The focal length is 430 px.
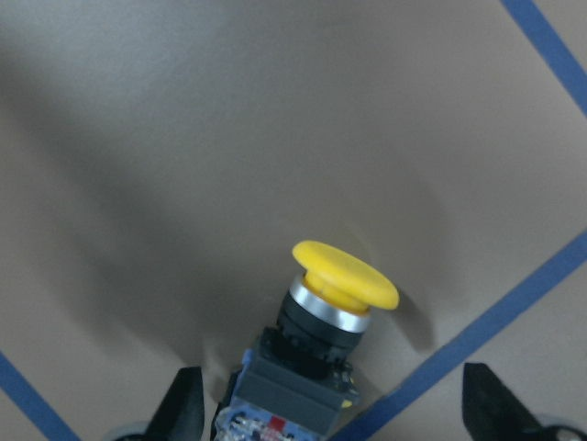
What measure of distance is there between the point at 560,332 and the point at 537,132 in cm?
7.9

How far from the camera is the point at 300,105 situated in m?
0.16

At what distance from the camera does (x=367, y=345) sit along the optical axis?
6.56 inches

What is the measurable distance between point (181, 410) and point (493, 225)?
128 millimetres

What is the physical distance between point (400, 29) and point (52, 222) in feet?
0.49

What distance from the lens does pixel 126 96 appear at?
0.16 metres

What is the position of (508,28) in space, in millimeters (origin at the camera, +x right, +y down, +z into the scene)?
(79, -72, 158)

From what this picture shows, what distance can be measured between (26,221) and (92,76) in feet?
0.20

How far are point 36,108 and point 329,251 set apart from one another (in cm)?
12.0

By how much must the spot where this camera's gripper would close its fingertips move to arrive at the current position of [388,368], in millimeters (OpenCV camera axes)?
(24, 0, 7)

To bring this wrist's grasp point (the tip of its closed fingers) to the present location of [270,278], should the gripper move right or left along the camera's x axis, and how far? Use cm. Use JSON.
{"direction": "left", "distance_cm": 2.2}

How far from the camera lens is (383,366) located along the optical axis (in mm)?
167

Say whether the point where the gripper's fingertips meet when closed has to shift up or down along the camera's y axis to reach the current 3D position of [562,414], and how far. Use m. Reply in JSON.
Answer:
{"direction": "down", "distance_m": 0.020}

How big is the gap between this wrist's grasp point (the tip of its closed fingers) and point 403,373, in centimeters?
3.1

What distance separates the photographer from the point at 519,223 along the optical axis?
16.4 centimetres

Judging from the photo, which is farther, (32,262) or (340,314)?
(32,262)

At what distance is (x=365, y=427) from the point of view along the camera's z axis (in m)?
0.17

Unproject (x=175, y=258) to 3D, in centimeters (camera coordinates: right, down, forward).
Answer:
(-4.6, 1.4, 16.3)

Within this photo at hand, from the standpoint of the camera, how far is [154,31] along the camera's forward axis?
0.16 meters

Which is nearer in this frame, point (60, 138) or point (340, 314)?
point (340, 314)

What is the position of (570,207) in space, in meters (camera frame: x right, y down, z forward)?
(0.106, -0.006, 0.164)

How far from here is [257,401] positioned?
5.34 inches

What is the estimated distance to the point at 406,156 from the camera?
0.16m

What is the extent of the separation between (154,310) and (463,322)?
0.395ft
